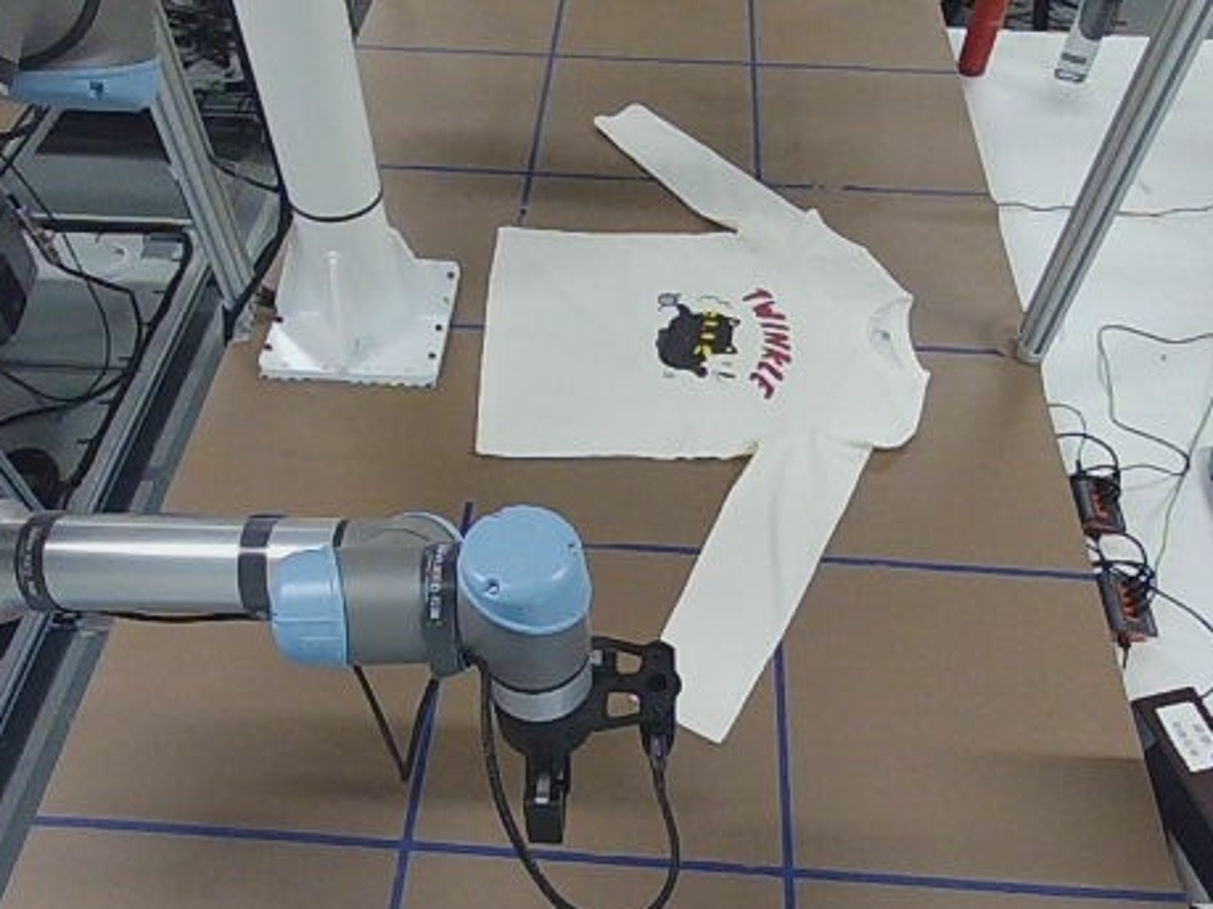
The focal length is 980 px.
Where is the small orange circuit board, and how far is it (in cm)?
(1095, 492), 138.6 cm
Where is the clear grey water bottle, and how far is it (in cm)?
(1100, 3), 196.8 cm
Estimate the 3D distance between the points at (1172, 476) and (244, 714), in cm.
134.1
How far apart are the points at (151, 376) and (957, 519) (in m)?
2.03
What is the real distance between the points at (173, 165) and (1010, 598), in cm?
118.9
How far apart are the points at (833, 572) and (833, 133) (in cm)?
99.2
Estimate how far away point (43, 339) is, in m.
2.51
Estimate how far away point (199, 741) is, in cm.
108.9
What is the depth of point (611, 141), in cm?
176.9
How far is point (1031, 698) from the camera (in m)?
1.12
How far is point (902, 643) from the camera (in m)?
1.16
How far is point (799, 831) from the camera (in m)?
1.03
